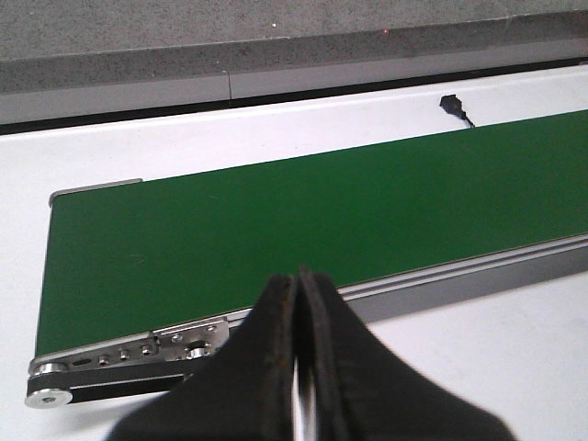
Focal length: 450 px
Does pixel (569, 54) appear closer to the camera than pixel (150, 26) in this picture?
1: No
2: Yes
-> 1
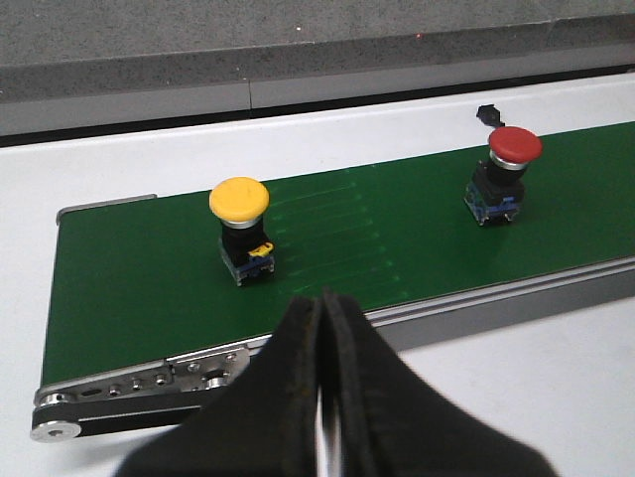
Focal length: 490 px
Does pixel (499, 407) appear closer to the camera than pixel (379, 90) in this picture?
1: No
2: Yes
-> 2
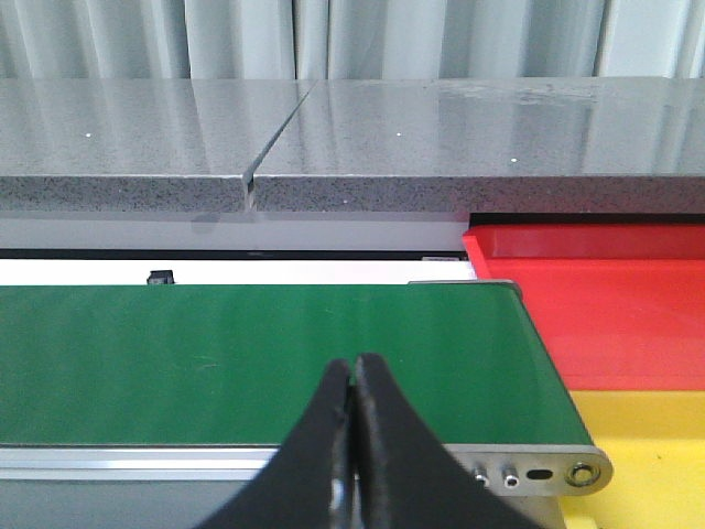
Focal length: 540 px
Does pixel (464, 203) appear closer to the camera than pixel (190, 445) in this picture?
1: No
2: Yes
-> 1
